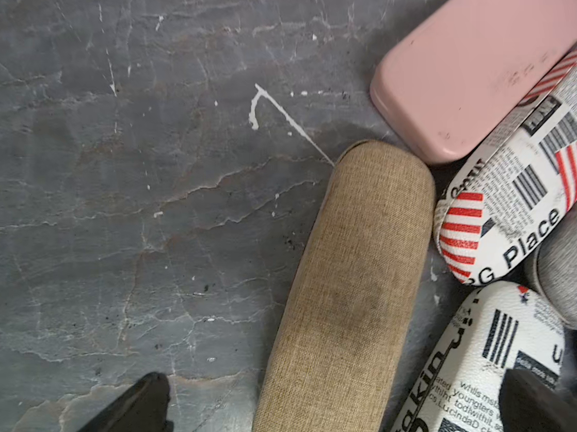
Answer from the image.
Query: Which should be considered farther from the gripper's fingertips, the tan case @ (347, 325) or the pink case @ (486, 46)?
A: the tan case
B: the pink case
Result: B: the pink case
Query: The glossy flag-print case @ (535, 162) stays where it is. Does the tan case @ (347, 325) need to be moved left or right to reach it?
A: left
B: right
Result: B: right
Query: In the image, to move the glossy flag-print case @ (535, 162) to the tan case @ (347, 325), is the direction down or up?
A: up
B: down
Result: B: down
